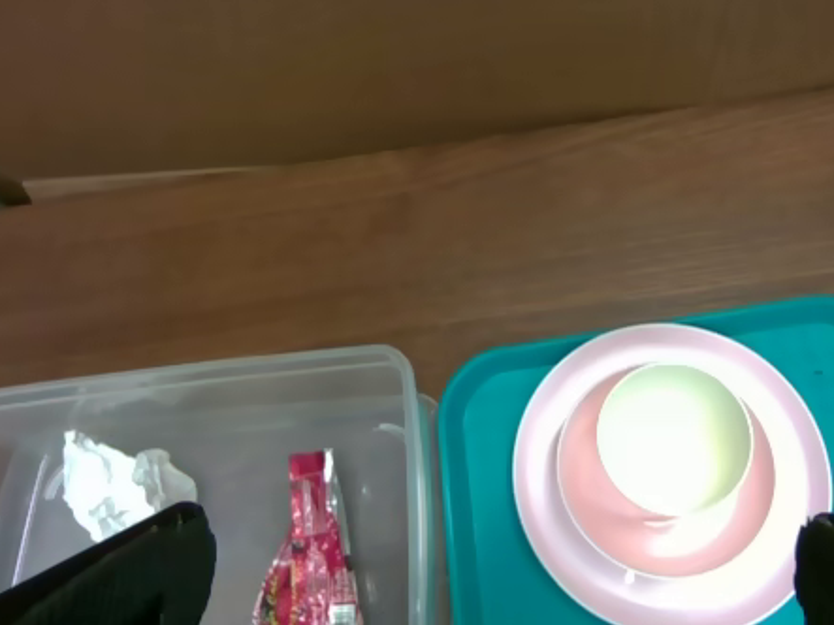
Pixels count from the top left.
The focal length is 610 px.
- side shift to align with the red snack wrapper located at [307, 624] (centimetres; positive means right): -11.8
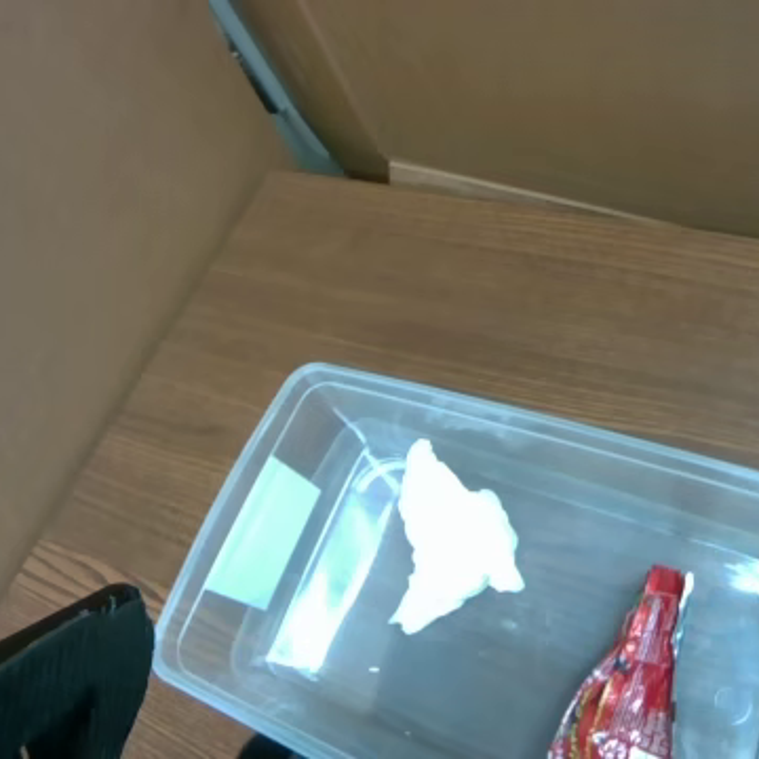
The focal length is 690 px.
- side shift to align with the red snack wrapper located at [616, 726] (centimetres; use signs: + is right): 6.9
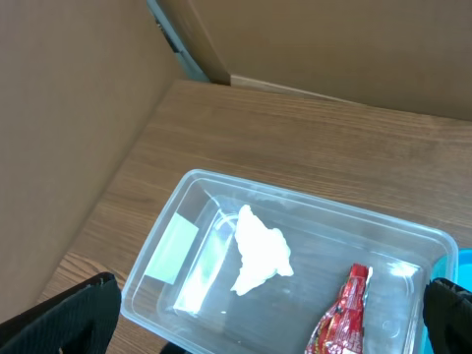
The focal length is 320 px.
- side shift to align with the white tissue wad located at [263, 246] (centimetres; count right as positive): -1.2
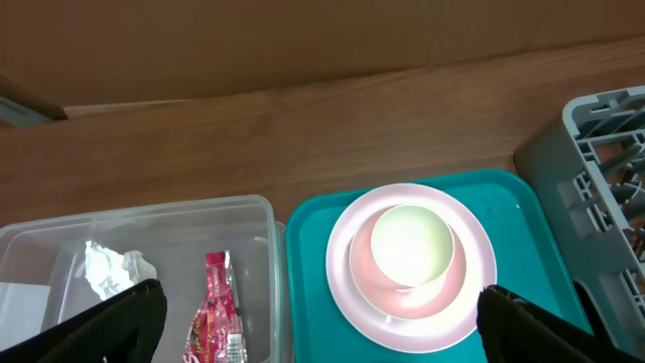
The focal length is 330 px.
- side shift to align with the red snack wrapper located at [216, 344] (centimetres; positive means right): -11.8
